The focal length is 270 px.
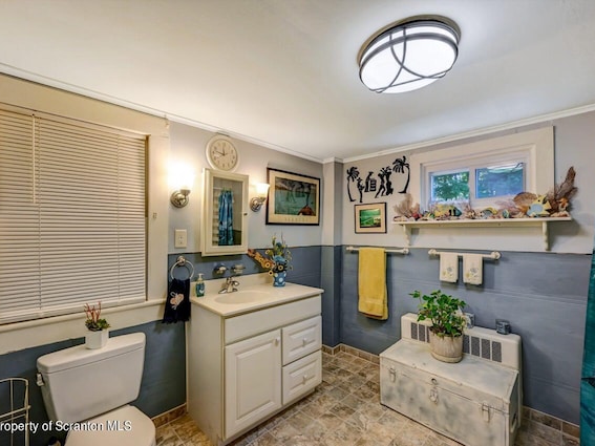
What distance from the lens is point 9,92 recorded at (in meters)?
1.32

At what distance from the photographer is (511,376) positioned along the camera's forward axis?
74.0 inches

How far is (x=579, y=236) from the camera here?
6.22 feet

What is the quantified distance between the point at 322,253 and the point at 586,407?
2153mm

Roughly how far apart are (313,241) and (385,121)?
147cm

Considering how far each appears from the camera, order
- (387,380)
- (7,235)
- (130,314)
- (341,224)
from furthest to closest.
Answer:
(341,224) → (387,380) → (130,314) → (7,235)

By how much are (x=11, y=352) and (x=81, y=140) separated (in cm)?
122

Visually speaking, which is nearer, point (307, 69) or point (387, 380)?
point (307, 69)

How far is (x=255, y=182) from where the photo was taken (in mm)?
2489

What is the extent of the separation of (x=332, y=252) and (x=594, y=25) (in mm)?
2368

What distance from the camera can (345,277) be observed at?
3089 mm

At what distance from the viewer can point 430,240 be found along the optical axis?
2.52 metres

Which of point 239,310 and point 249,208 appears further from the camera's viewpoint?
point 249,208

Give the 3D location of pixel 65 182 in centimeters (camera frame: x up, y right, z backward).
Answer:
(24, -137, -150)

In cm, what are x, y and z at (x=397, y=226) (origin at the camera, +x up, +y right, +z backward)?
(-3, 100, -273)

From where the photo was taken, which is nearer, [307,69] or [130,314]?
[307,69]

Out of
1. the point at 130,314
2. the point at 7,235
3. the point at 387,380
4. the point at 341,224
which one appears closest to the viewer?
the point at 7,235

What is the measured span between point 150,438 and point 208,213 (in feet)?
4.53

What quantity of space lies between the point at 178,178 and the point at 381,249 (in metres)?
2.02

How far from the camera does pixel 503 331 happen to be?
2.08 metres

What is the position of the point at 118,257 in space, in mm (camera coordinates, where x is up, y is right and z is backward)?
(-227, -1185, -1700)

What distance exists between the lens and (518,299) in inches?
82.5

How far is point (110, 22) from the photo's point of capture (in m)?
1.03
